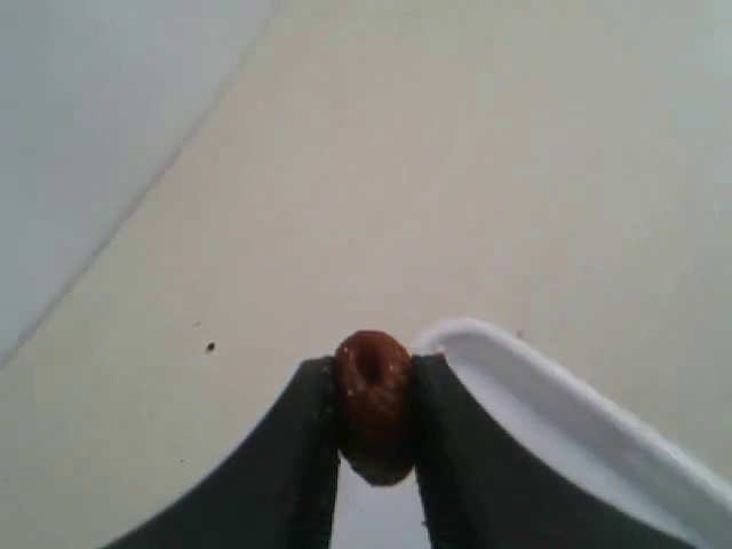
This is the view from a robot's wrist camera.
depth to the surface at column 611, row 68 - 11.3 inches
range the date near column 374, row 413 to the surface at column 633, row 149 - 8.6 inches
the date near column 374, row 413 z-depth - 4.2 inches
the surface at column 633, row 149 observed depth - 10.6 inches
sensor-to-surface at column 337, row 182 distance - 12.7 inches
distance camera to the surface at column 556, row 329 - 9.9 inches
